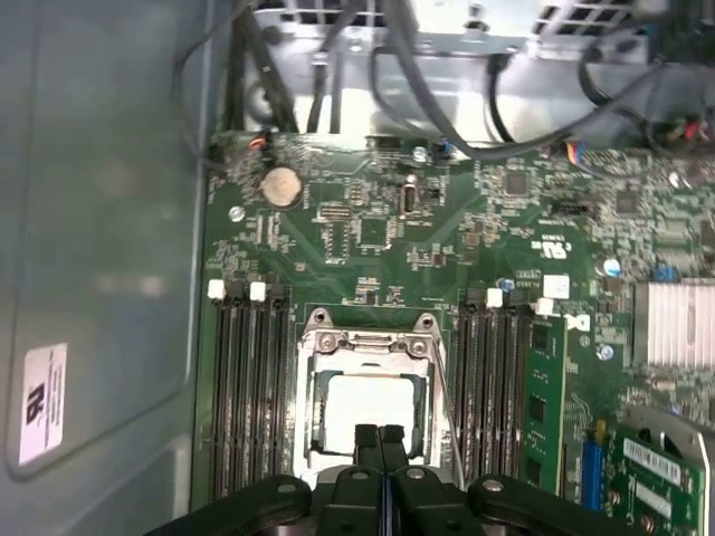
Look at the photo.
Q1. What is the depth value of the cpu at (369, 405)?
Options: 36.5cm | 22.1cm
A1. 22.1cm

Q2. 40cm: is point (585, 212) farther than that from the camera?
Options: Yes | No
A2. No

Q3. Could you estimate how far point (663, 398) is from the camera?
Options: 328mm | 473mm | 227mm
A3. 227mm

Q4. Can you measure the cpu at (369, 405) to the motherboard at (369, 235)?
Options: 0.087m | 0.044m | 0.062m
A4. 0.087m

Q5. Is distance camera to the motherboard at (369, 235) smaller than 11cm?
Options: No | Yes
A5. No

